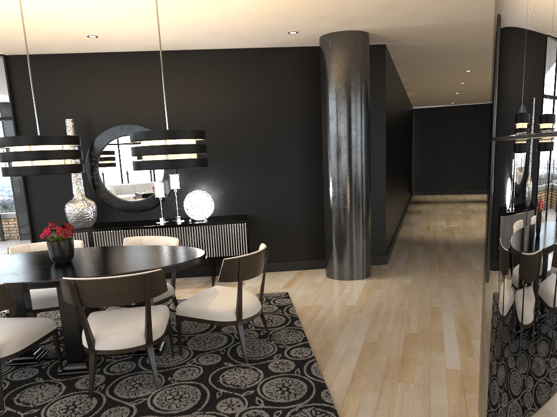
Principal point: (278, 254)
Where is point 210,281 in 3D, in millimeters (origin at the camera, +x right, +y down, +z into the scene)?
(-829, 333, 5881)

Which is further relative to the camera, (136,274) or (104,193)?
(104,193)

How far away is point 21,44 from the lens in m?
5.01

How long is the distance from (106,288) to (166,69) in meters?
3.63

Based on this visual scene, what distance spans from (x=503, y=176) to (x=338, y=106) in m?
4.68

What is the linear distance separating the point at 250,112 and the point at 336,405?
4.01 m

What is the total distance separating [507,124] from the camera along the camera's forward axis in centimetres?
80

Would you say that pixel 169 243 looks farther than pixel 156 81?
No

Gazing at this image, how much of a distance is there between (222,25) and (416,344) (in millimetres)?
3464

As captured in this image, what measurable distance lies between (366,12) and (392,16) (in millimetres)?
344

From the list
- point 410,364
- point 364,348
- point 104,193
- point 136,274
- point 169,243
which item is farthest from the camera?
point 104,193

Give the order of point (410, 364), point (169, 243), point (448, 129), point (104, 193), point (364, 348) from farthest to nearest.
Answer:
1. point (448, 129)
2. point (104, 193)
3. point (169, 243)
4. point (364, 348)
5. point (410, 364)

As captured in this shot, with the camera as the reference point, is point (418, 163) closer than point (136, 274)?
No

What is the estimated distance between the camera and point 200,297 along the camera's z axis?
3.63 meters

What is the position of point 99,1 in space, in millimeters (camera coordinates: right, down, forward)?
(-1420, -2009, 3805)

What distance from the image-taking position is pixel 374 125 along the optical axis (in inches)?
235

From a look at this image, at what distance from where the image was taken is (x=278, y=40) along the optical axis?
537cm

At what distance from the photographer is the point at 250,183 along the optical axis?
5.98 m

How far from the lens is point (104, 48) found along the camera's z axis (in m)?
5.37

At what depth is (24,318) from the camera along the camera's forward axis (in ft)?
11.0

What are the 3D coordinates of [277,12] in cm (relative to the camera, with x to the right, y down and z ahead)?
(-1, -218, 431)

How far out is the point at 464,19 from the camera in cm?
486

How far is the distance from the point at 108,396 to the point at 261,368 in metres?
1.02
